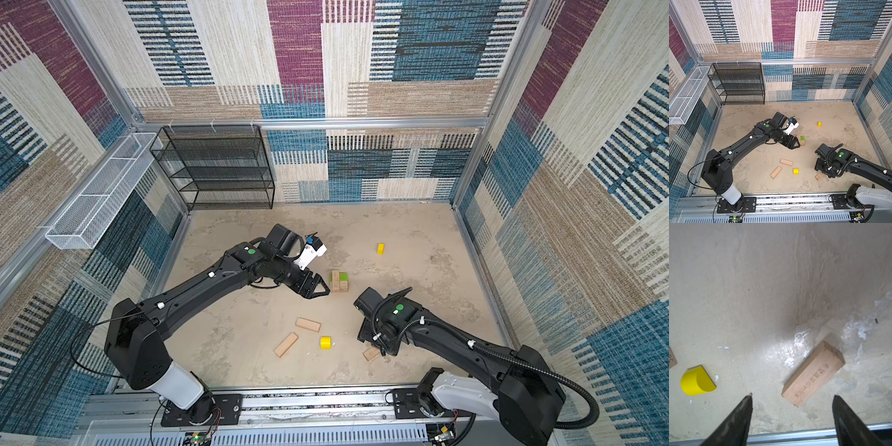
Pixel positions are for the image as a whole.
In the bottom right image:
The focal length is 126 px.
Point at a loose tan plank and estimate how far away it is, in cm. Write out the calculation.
Pixel: (813, 373)
Edge pixels: (788, 401), (837, 348)
Size in pixels = √((837 - 788)² + (401 - 348)²) = 72 px
Physical size ≈ 7.6 cm
Depth = focal length × physical size / size in pixels = 126 × 7.6 / 72 = 13.3 cm
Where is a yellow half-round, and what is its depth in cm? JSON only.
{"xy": [697, 383], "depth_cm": 15.4}
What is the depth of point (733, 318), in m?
0.132
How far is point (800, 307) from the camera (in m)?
0.117
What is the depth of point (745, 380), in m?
0.161
